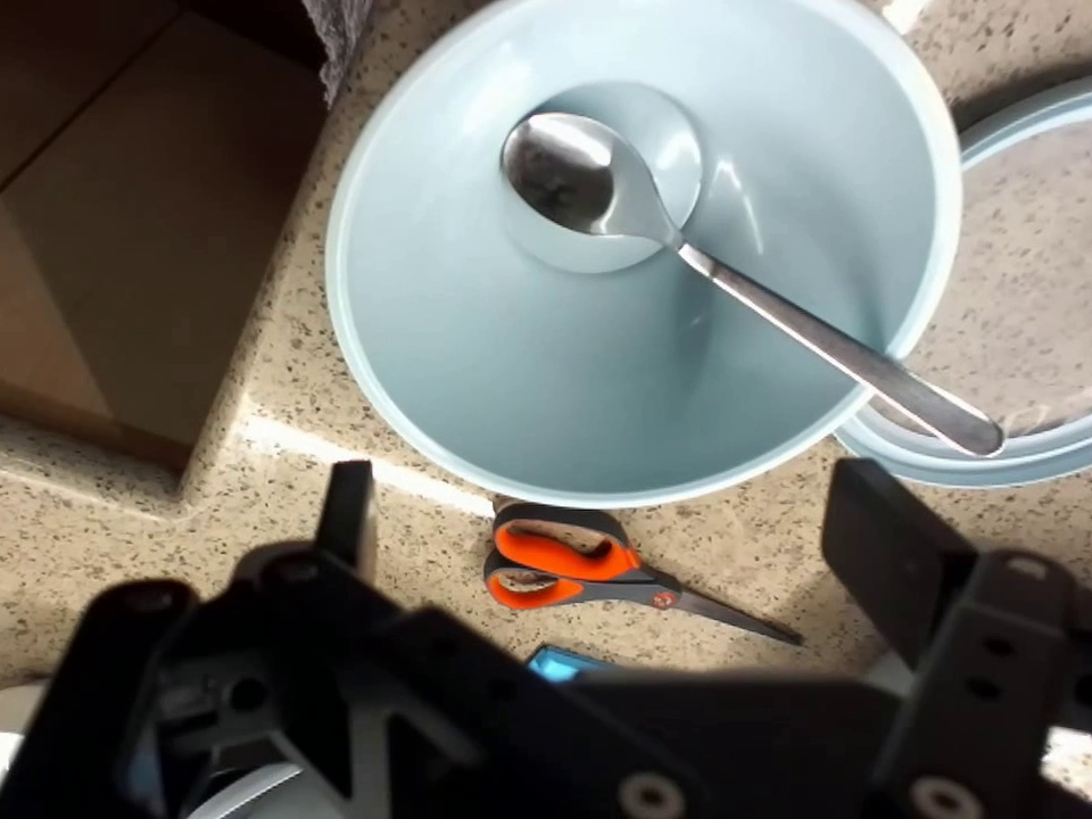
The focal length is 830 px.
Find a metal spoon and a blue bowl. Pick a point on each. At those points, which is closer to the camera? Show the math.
Metal spoon: pixel (796, 323), depth ≈ 27.9 cm
Blue bowl: pixel (627, 364), depth ≈ 34.8 cm
Comparison: 27.9 < 34.8
Answer: metal spoon
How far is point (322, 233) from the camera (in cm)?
32.8
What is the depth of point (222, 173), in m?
0.739
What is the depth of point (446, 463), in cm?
32.6
